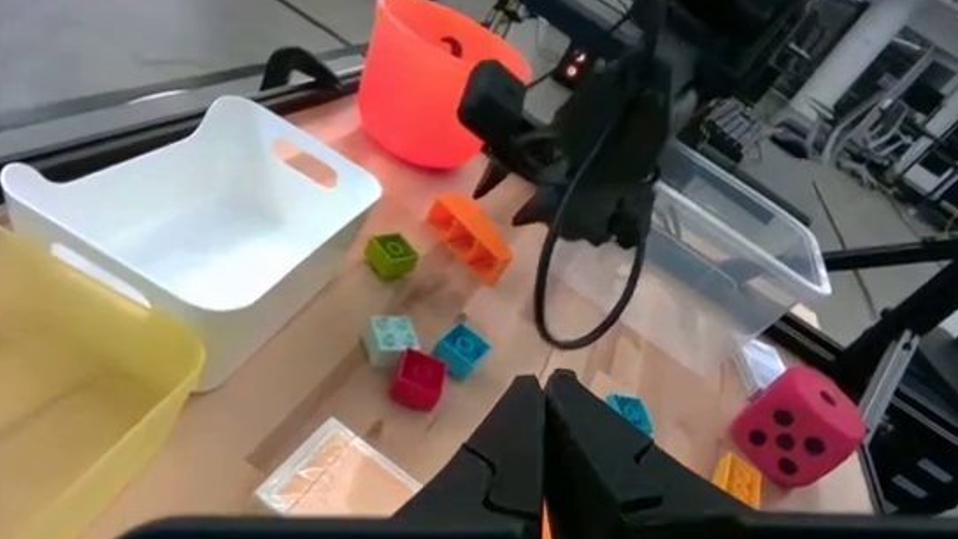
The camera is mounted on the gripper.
[request] Would rotating the camera to the left push the white tray at x=216, y=236 further from the centre of view?
[reply] No
[request] If you pull the white tray at x=216, y=236 toward the centre of the photo, on which side of it are you, left or right?
[reply] Right
